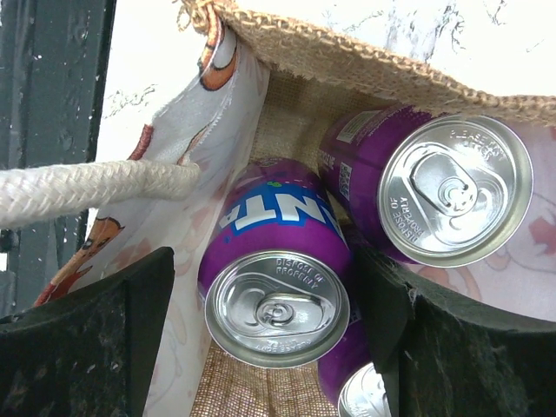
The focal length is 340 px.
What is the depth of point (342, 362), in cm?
13.3
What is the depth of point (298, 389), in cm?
23.8
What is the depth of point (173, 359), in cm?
17.2
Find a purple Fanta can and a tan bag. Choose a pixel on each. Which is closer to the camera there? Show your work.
Purple Fanta can: at (276, 258), depth ≈ 10.9 cm
Tan bag: at (327, 74), depth ≈ 8.7 cm
Compare the depths: 8.7 < 10.9
Closer to the camera: tan bag
